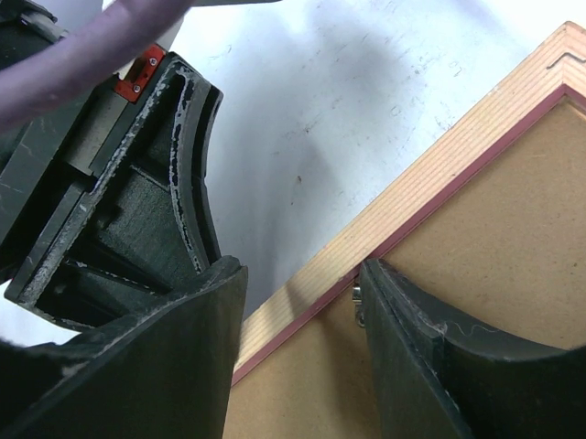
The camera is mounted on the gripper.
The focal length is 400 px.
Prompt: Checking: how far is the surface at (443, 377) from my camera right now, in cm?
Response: Looks like 6.5 cm.

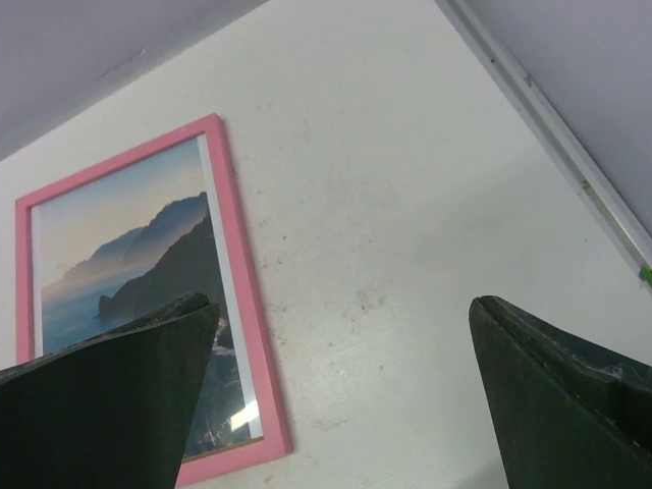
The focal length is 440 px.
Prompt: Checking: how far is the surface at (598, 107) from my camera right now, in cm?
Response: Looks like 41.6 cm.

